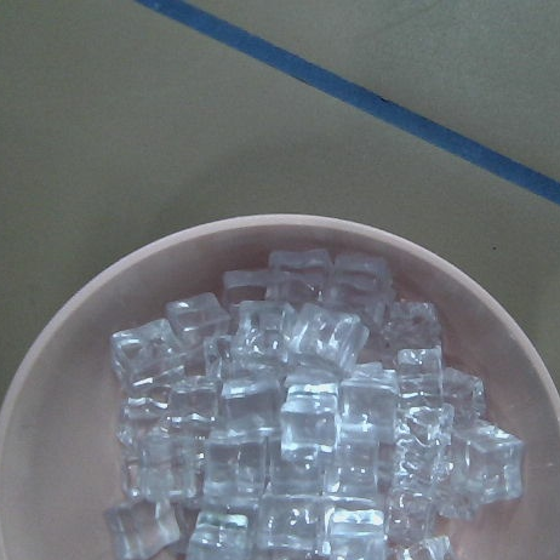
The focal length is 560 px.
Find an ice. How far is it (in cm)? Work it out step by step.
Location: (142, 526)
Edge pixels: (112, 537), (174, 520)
Size in the image = √((174 − 112)² + (537 − 520)²) = 64 px
Real size ≈ 2.7 cm
Depth = focal length × real size / size in the image = 560 × 2.7 / 64 = 23.6 cm
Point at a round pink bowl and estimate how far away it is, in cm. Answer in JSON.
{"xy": [56, 449], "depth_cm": 21.8}
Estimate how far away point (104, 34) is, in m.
0.272
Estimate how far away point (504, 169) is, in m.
0.279
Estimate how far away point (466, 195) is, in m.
0.280
